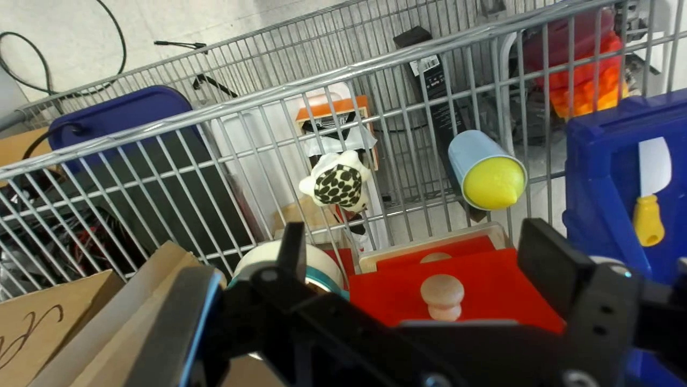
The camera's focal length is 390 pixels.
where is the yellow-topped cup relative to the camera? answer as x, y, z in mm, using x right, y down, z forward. (109, -16, 292)
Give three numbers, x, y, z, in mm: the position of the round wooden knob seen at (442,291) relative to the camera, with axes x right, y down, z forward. (56, 55, 222)
